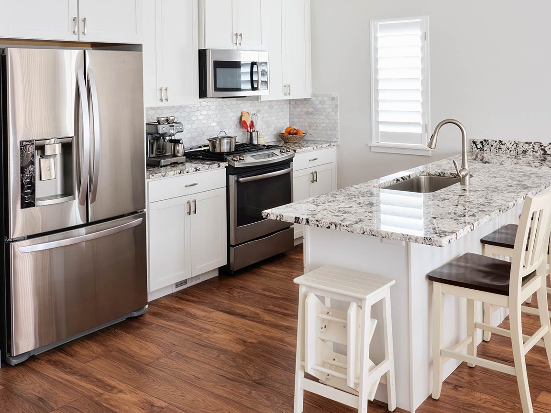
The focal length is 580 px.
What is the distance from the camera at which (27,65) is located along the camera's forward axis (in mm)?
3016

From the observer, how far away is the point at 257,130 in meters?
5.53

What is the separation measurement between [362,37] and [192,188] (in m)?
2.24

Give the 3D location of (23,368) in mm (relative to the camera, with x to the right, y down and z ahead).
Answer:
(-1332, 860, 3183)

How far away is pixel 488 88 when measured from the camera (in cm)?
461

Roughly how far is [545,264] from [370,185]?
103 centimetres

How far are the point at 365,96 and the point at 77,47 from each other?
8.60ft

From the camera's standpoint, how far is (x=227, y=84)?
15.0 ft

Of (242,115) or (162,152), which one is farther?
(242,115)

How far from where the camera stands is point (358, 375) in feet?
7.87

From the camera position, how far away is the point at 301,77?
18.2 ft

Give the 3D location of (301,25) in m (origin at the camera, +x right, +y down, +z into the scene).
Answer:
(0.24, -1.71, 5.49)

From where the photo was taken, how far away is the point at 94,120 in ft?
10.9

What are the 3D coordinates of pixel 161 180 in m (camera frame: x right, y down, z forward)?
(-0.76, -0.17, 3.97)

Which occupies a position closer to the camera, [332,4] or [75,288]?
[75,288]

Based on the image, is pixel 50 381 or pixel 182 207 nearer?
pixel 50 381

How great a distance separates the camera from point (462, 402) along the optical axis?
2650 millimetres

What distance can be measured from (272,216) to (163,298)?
1.85 meters

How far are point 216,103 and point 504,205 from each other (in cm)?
302

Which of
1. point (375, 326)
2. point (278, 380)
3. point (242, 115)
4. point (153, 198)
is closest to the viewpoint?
point (375, 326)

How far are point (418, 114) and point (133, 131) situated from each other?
2548mm

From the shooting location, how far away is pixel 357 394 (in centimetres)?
258

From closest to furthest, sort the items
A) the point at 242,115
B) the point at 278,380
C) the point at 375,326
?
the point at 375,326 < the point at 278,380 < the point at 242,115
